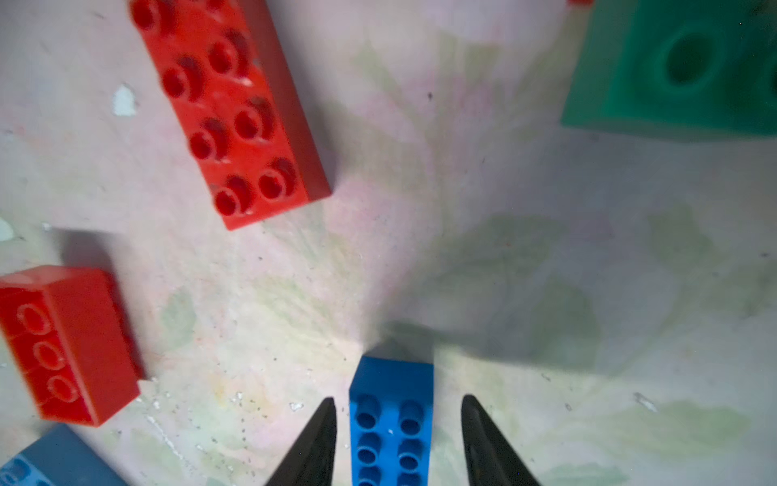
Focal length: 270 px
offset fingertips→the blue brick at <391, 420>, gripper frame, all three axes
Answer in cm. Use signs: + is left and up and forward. [0.1, -0.8, 0.1]
